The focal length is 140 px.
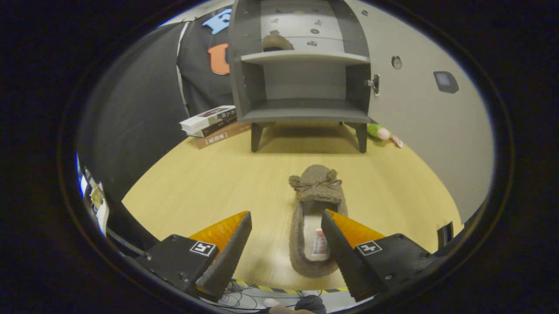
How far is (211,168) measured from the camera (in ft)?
1.202

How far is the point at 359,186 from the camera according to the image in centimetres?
26.8

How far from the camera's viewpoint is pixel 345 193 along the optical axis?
25.5cm

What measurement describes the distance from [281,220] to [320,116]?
27.9cm

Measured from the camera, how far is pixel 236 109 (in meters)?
0.324

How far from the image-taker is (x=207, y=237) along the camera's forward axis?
0.081m

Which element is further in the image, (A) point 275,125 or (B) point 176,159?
(A) point 275,125

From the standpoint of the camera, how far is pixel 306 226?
0.198 m

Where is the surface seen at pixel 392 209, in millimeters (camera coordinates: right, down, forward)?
(215, 114, 196)

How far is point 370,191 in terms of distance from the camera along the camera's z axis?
24.9cm

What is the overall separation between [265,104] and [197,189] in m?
0.378

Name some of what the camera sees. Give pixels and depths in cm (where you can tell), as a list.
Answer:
- grey cabinet (303, 115): 33.2 cm
- plain grey wall (428, 130)
- bench (183, 191): 27.8 cm

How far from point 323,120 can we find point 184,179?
0.421m

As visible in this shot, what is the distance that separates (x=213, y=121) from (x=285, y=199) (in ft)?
1.455

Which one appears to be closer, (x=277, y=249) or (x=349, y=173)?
(x=277, y=249)

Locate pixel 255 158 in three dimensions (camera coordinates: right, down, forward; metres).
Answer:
(-0.081, -0.002, 0.399)

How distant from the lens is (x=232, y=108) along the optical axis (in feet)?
1.764

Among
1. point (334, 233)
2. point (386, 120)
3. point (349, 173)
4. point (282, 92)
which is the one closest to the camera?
point (334, 233)
